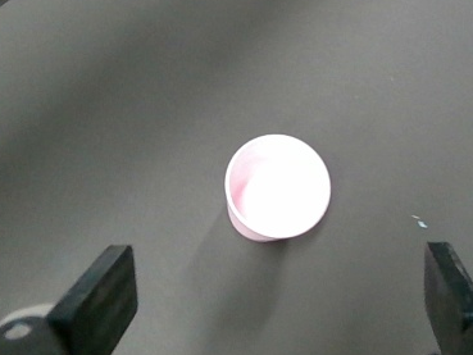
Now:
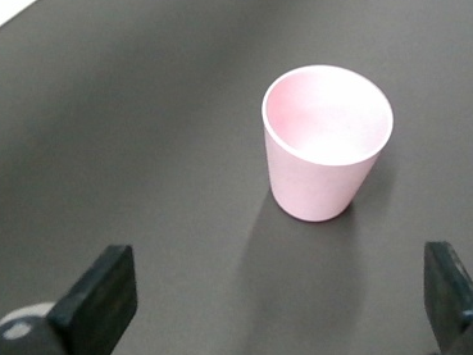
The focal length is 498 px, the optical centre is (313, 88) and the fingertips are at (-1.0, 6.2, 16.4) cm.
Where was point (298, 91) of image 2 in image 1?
[254, 163]
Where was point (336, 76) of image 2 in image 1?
[289, 148]
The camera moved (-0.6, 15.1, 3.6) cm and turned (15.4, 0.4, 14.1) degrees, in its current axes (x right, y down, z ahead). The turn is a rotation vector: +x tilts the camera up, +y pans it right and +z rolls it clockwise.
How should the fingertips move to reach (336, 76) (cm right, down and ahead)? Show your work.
Match in image 1: (289, 148)
Lens distortion: small
With the camera's turn undone = (289, 148) rotated by (-15.4, -0.4, -14.1) degrees = (317, 296)
Disparity in y = 296 - 76 = 220 px
Pixels from centre = 296 - 88 = 208 px
Depth = (focal length * move down - pixels from centre * move ahead) / disparity = (498 * 15.1 - 208 * 3.6) / 220 = (7519.8 - 748.8) / 220 = 6771 / 220 = 30.8 cm
Right of the camera = (x - centre x) * depth / focal length = (336 - 313) * 30.8 / 498 = 1.4 cm
Down from the camera = (y - centre y) * depth / focal length = (76 - 88) * 30.8 / 498 = -0.7 cm
Offset = (right, down, depth) - fingertips = (1.4, -0.7, 30.8) - (-1.0, 6.2, 16.4) = (2.4, -6.9, 14.4) cm
Is that point where the fingertips would close? no
